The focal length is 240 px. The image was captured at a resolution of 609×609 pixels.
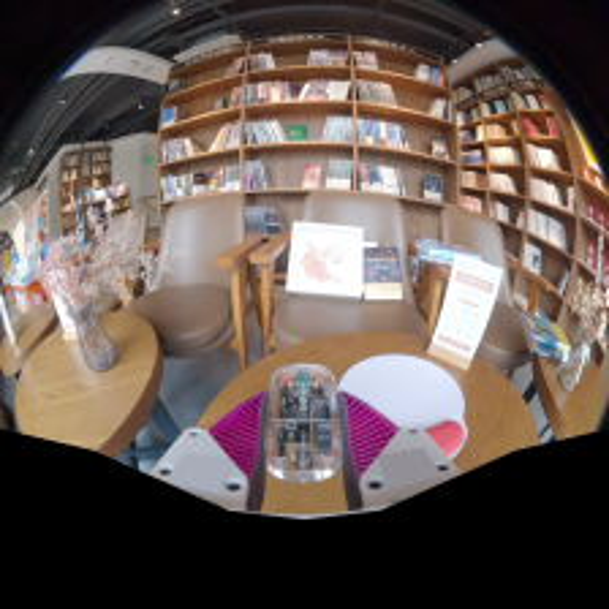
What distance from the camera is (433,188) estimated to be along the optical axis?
5.462ft

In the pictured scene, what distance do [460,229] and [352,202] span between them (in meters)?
0.547

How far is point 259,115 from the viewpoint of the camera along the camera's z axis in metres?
1.571

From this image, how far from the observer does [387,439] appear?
9.2cm

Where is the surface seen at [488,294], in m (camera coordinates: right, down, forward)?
(0.336, -0.016, 0.340)

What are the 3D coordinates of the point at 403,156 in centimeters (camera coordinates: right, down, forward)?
(83.9, -124.9, 160.4)

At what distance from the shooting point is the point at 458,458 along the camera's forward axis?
9.12 inches

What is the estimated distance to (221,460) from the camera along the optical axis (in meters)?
0.076

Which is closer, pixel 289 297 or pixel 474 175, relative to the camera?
pixel 289 297

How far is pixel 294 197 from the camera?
195.3 centimetres

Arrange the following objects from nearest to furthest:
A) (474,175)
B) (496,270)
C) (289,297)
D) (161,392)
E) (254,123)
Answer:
1. (496,270)
2. (289,297)
3. (161,392)
4. (254,123)
5. (474,175)

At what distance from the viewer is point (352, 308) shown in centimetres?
83.4

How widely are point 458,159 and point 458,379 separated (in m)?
1.933

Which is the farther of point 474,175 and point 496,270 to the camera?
point 474,175

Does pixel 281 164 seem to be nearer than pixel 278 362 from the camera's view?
No

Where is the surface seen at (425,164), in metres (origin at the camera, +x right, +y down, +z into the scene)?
(1.104, -1.273, 1.691)

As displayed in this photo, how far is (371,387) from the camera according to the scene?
1.254 ft

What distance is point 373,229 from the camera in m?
0.966

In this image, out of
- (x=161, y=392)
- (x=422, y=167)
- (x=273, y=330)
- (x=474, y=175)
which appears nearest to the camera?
(x=273, y=330)

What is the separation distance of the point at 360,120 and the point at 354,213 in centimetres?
110.0

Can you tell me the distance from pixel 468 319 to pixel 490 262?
2.788 feet

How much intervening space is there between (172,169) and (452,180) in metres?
2.606

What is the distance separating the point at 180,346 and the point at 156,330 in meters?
0.108
